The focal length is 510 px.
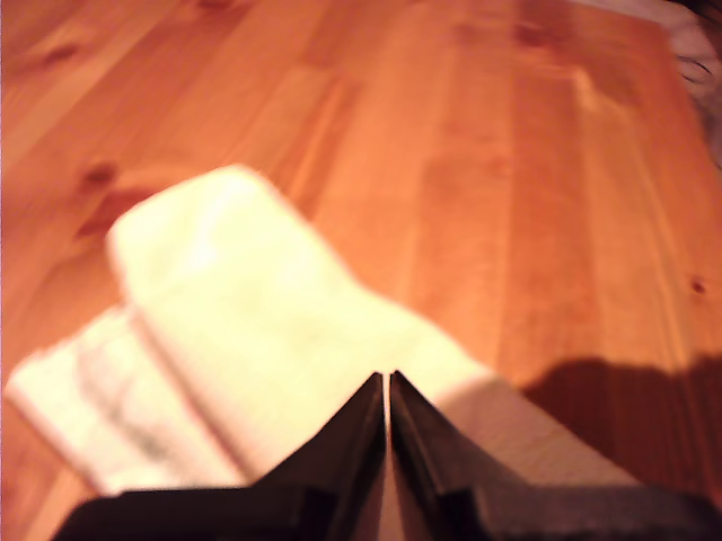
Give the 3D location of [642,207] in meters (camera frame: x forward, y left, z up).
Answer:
(0.297, -0.155, 0.042)

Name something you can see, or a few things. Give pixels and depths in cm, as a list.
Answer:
- towel [248,304]: 21.1 cm

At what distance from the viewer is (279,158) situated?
0.917ft

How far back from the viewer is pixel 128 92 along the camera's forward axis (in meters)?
0.296

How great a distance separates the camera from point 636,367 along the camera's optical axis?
0.735 feet

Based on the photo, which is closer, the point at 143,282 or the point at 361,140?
the point at 143,282

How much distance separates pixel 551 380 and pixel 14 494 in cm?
19.7

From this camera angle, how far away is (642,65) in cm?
41.7

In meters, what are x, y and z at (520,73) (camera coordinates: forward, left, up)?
(0.378, -0.108, 0.153)

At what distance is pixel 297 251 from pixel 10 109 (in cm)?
18.2

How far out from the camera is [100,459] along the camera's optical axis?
0.171m

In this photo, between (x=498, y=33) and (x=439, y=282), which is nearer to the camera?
(x=439, y=282)

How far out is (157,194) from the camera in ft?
0.822

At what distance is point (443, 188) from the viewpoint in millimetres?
283

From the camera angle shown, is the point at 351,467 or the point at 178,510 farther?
the point at 351,467

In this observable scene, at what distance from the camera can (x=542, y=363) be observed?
0.716 feet

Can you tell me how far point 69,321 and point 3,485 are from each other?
6.3 cm

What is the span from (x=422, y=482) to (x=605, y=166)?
0.949ft
